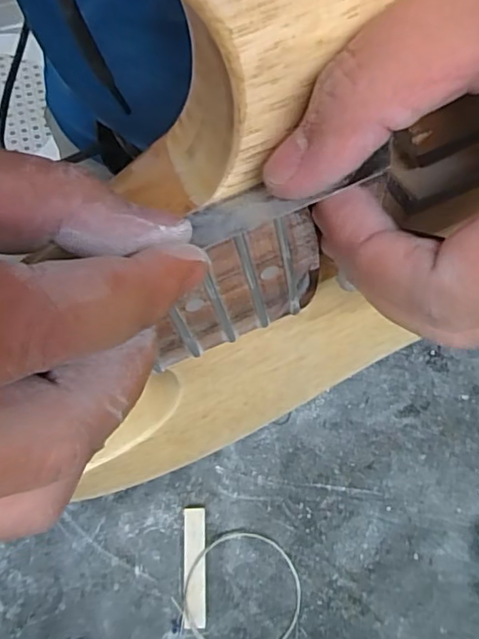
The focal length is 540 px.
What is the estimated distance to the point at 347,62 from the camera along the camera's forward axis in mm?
110

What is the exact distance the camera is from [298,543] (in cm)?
27.2

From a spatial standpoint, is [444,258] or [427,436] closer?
[444,258]

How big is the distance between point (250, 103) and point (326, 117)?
19 mm

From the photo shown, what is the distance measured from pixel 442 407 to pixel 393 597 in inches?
3.89

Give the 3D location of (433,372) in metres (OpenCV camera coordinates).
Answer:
(0.108, 0.030, 0.301)

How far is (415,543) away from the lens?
0.27 metres

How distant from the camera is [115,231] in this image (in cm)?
11.6

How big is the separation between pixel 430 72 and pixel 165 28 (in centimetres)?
12.3

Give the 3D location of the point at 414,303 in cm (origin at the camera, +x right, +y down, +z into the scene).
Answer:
(3.6, -0.3, 11.1)

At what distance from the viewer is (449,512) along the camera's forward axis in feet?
0.91

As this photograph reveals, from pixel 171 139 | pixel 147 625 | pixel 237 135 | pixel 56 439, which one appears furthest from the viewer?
pixel 147 625

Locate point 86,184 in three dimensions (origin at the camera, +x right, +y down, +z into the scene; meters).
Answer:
(-0.033, -0.029, 0.115)

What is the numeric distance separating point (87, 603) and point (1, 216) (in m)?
0.22

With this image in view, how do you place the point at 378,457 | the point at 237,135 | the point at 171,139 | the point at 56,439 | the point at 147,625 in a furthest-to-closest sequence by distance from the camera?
the point at 378,457, the point at 147,625, the point at 171,139, the point at 237,135, the point at 56,439

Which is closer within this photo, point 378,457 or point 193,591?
point 193,591

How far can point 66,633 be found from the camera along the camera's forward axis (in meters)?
0.26

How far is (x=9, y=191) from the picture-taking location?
0.363 feet

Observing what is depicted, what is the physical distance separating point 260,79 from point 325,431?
212 millimetres

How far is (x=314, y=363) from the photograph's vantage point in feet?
0.79

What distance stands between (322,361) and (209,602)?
0.425ft

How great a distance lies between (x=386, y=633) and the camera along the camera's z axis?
10.08 inches

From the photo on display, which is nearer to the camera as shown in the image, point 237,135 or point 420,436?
point 237,135
